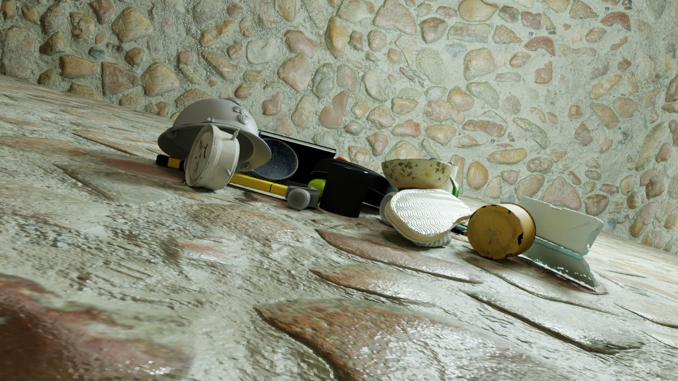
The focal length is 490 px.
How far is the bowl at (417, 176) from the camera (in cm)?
97.3
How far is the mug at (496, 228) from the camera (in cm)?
87.1
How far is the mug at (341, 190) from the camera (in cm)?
93.7
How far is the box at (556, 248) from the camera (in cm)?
88.1
